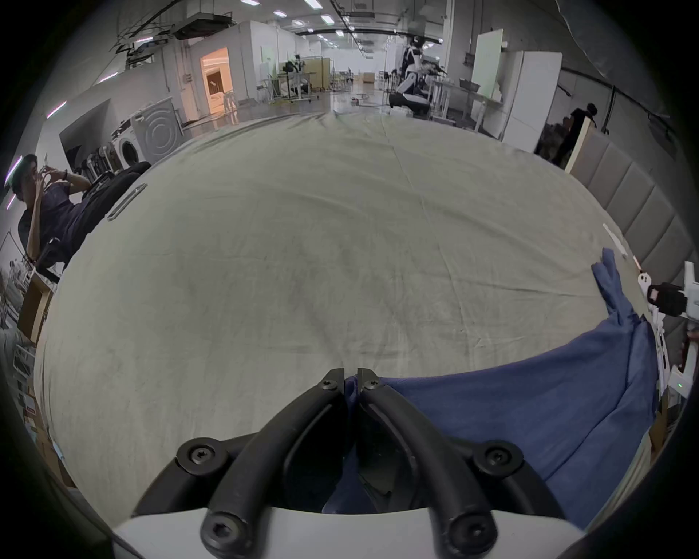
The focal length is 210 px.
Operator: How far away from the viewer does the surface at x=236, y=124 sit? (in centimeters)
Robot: approx. 59.3 cm
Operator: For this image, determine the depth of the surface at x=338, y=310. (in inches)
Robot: approx. 6.3 in
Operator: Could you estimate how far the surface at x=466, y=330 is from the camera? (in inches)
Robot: approx. 5.9 in
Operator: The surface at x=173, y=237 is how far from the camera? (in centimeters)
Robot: approx. 21.1 cm
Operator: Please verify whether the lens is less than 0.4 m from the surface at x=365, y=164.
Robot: yes
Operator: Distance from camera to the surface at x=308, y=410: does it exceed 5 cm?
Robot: yes
